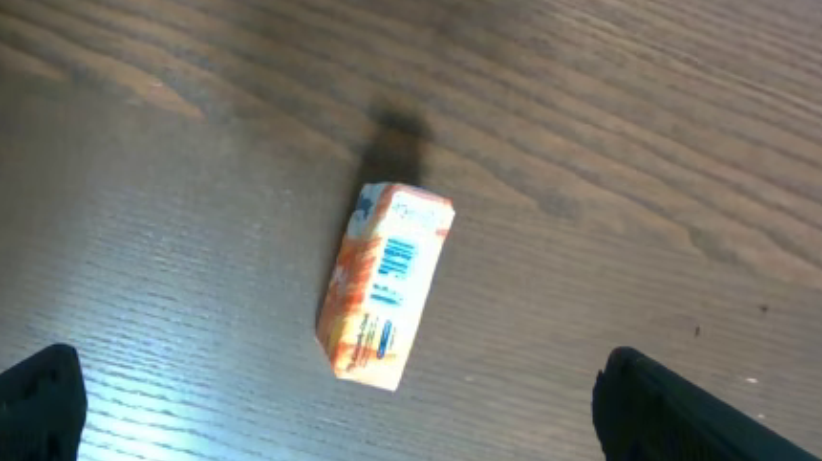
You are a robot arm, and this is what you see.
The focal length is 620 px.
> Would the tool's pointing direction hit within 20mm of the small orange packet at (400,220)? Return JSON.
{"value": false}
> What depth would a depth sensor at the camera report for the small orange packet? Give it in millimetres. Return JSON.
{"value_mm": 232}
